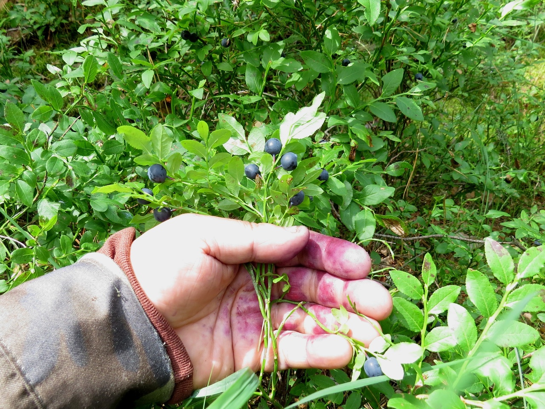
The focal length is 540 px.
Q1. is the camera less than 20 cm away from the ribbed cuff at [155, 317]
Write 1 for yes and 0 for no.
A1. 0

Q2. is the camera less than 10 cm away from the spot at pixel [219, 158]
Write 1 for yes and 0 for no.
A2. 0

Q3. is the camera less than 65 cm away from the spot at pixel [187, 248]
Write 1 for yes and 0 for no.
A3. 1

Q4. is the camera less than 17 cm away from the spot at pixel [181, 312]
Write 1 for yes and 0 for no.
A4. 0

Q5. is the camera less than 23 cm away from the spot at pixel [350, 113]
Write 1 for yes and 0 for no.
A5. 0

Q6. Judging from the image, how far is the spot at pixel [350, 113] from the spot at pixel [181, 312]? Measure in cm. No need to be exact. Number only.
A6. 16

